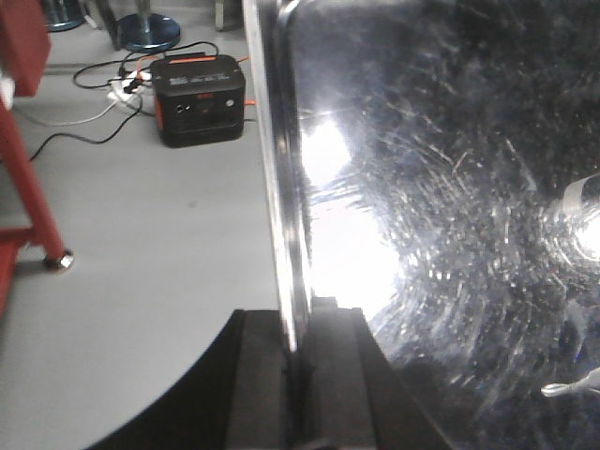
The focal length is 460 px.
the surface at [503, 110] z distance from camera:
0.192 m.
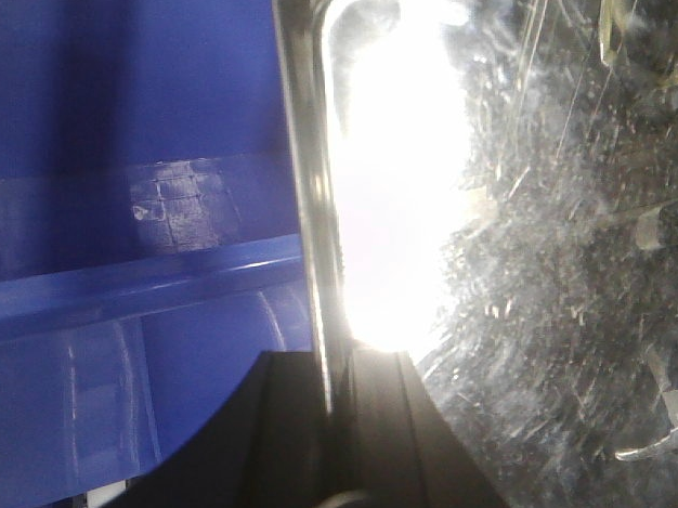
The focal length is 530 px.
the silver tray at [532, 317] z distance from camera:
0.182 m.
